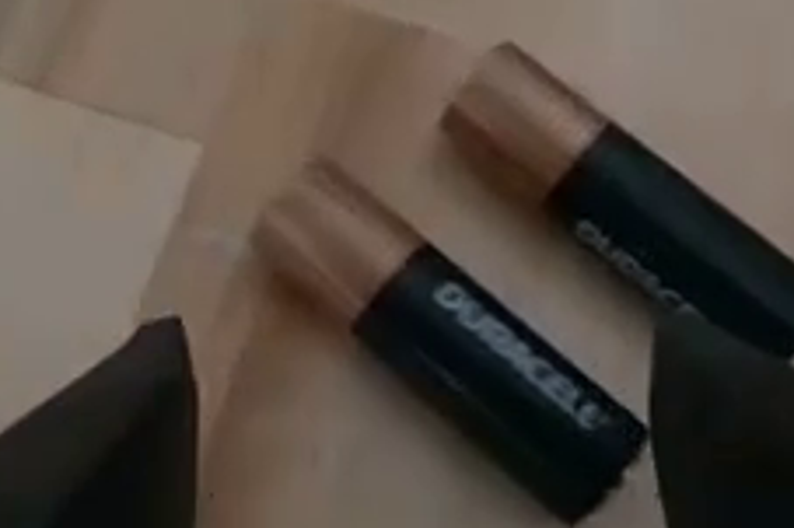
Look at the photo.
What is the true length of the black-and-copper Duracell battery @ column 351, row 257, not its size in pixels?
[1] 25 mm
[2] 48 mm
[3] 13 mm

[2]

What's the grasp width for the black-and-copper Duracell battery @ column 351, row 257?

13 mm.

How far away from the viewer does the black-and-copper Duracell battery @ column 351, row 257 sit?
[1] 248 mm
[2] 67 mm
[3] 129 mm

[3]

